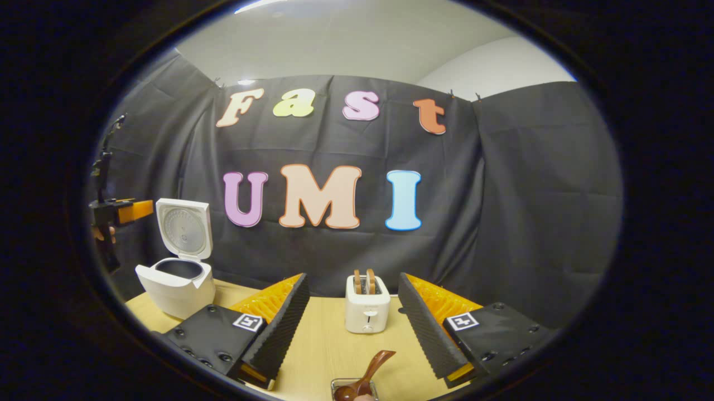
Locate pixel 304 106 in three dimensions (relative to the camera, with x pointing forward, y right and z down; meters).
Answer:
(0.813, -0.293, -0.616)

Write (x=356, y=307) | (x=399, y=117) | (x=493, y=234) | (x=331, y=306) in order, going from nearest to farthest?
(x=356, y=307) → (x=331, y=306) → (x=493, y=234) → (x=399, y=117)

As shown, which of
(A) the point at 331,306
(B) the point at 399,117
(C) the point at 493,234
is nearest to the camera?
(A) the point at 331,306

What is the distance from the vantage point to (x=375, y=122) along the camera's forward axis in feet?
2.804

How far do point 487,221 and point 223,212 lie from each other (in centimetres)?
132.9

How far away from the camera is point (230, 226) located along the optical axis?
705 mm

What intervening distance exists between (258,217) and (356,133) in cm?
65.3

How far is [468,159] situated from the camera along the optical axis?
2.686ft

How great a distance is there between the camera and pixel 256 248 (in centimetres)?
71.6

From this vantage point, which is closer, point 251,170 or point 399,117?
point 251,170

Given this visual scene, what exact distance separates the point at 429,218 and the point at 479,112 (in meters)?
0.970

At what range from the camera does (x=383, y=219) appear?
0.787 m

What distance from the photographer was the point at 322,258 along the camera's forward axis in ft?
2.476

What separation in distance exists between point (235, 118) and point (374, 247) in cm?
110.4

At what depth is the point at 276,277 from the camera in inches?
28.35

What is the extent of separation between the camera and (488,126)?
81.2cm

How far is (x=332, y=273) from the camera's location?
0.756 metres

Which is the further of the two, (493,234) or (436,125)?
(436,125)

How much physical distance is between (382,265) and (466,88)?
69.80 inches

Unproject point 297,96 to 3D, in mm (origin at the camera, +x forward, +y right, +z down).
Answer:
(816, -349, -718)

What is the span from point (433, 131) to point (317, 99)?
68.4cm

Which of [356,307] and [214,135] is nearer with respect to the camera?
[356,307]

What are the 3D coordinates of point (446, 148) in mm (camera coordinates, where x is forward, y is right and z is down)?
(854, 486, -353)
